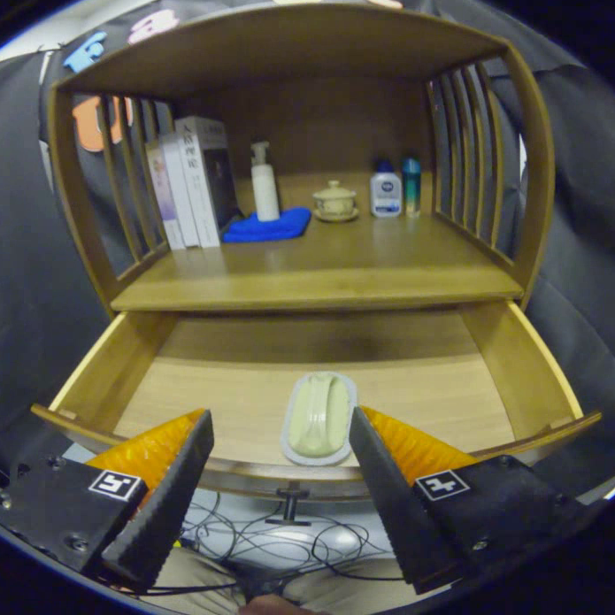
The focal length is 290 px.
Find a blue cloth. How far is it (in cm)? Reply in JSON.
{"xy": [288, 226], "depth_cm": 47.5}
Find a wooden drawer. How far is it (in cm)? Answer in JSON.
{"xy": [449, 368], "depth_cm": 30.7}
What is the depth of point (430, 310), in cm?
41.3
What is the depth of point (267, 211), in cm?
53.9
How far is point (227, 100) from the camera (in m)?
0.434
